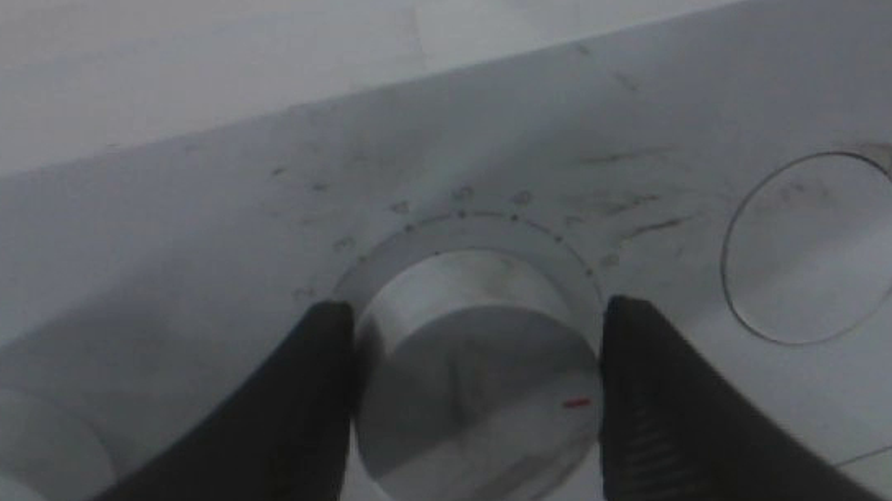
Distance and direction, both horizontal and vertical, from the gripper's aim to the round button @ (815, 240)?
Adjust 2.3 inches right and 0.3 inches up.
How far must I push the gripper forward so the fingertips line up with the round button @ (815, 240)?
That'd be 1.0 inches.
